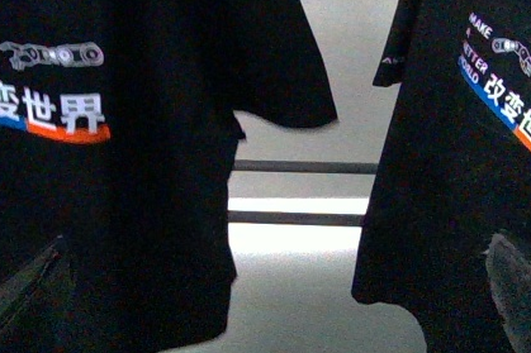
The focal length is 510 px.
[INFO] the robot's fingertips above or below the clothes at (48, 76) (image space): below
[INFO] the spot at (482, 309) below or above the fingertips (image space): below
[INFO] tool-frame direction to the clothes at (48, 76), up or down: down
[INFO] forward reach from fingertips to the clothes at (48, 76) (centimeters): 23
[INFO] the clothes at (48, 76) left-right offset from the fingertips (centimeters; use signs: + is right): -13
